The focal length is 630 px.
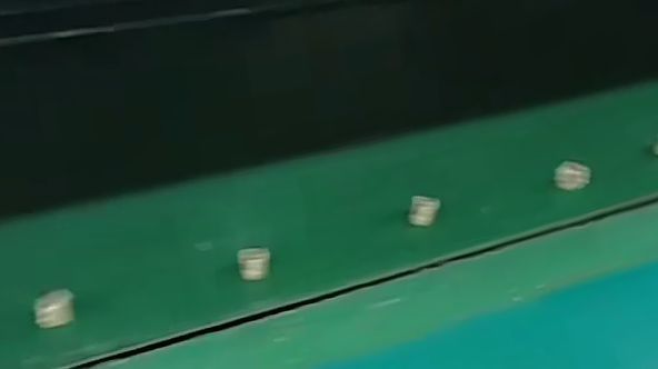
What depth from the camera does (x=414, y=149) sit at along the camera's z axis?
0.634 m

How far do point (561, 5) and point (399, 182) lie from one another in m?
0.791

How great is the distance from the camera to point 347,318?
0.471 metres

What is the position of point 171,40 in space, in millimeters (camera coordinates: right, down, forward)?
(-154, -141, 618)

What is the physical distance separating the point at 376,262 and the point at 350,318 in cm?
12.4

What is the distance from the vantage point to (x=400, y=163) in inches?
24.68

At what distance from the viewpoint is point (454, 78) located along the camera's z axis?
1338mm

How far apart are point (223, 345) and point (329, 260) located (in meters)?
0.170

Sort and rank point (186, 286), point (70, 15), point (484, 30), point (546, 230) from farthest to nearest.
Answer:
point (484, 30) > point (70, 15) > point (546, 230) > point (186, 286)

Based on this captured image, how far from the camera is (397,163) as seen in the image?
627mm

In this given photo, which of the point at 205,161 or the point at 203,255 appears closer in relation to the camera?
the point at 203,255

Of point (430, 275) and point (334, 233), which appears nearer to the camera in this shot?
point (430, 275)

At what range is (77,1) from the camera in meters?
1.219

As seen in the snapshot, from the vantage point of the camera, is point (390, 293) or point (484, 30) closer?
point (390, 293)

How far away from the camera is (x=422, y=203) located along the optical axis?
510 millimetres

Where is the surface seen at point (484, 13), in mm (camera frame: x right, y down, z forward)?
(326, -358, 1324)

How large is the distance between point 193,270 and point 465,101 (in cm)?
99.5

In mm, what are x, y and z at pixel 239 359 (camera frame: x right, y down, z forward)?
(-63, 123, 441)

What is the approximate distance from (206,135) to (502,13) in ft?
2.887

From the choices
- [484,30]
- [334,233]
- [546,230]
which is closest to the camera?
[546,230]

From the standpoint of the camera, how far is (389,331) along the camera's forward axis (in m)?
0.477

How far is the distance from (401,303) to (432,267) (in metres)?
0.037

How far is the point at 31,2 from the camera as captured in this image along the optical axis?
46.41 inches
